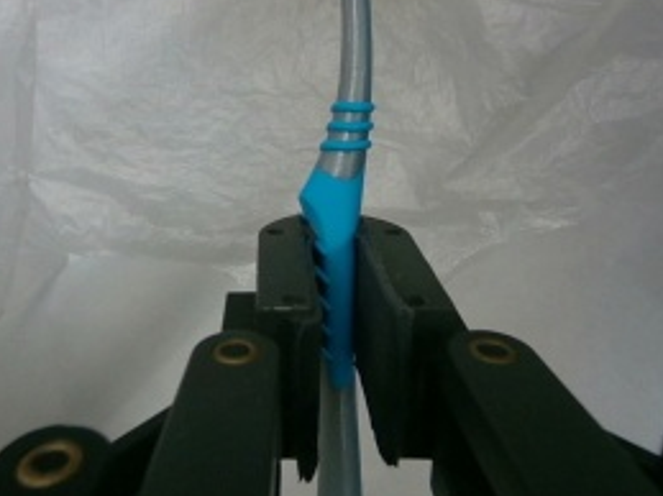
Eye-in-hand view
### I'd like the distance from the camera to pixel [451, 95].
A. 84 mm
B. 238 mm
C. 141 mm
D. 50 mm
B. 238 mm

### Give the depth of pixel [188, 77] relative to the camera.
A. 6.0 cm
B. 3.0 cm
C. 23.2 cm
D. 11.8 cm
C. 23.2 cm

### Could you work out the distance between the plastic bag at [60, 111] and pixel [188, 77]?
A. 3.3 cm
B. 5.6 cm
B. 5.6 cm

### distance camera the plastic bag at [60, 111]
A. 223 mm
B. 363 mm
A. 223 mm

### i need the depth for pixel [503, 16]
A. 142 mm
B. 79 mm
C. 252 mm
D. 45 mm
C. 252 mm

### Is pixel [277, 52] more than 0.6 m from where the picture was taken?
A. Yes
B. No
B. No

